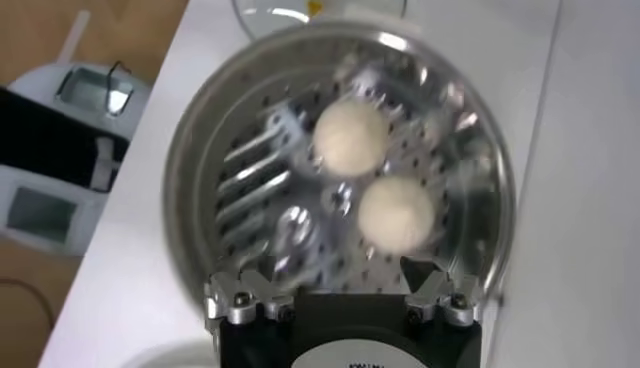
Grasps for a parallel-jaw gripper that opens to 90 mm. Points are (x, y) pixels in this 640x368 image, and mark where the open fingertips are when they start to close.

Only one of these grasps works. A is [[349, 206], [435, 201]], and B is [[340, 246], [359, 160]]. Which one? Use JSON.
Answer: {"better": "A", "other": "misses"}

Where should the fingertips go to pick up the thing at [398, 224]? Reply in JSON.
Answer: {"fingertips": [[384, 170], [401, 260]]}

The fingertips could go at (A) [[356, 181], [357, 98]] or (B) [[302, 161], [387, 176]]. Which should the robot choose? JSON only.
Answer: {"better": "A", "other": "slips"}

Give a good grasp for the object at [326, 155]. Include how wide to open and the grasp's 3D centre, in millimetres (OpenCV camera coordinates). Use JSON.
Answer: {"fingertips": [[312, 115], [387, 165]], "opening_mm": 90, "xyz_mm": [27, -47, 334]}

